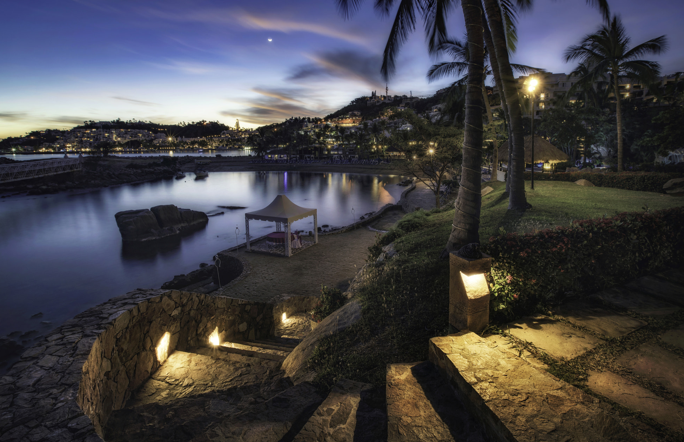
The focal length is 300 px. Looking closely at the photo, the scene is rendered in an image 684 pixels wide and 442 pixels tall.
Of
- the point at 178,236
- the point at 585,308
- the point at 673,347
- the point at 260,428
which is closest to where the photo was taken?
the point at 260,428

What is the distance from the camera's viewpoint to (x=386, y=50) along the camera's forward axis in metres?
7.24

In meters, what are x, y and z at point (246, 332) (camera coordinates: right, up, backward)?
(-2.55, -2.99, -8.06)

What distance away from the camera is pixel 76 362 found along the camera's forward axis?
3.67 metres

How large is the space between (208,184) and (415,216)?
201ft

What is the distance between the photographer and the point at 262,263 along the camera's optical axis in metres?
13.4

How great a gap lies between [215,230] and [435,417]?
2646 cm

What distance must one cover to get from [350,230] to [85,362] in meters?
15.8

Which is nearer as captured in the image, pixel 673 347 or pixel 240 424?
pixel 240 424

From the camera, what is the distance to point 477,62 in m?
5.90

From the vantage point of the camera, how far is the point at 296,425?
308cm

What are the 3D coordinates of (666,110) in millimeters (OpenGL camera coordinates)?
(18753, 6363, -17853)

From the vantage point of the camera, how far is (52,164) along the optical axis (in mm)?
52132

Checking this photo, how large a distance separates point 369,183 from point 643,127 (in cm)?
3698

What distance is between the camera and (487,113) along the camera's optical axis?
59.3 ft

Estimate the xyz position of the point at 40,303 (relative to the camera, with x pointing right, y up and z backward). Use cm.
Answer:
(-1506, -410, -1484)

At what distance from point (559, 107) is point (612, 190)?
2768 centimetres

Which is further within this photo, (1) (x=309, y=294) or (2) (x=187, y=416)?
(1) (x=309, y=294)

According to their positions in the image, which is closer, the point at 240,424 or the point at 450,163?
the point at 240,424

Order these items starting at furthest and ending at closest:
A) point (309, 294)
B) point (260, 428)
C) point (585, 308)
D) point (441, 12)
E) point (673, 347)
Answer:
point (309, 294) → point (441, 12) → point (585, 308) → point (673, 347) → point (260, 428)

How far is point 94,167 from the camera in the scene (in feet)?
204

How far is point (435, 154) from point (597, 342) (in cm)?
1480

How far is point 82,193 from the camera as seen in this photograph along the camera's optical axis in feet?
160
